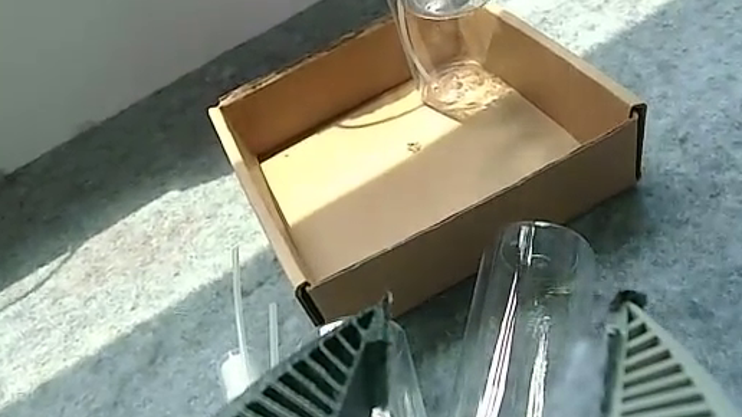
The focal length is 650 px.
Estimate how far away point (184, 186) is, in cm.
36.5
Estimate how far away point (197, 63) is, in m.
0.453
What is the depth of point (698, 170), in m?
0.276
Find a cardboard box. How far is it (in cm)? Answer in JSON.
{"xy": [381, 194], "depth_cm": 31.5}
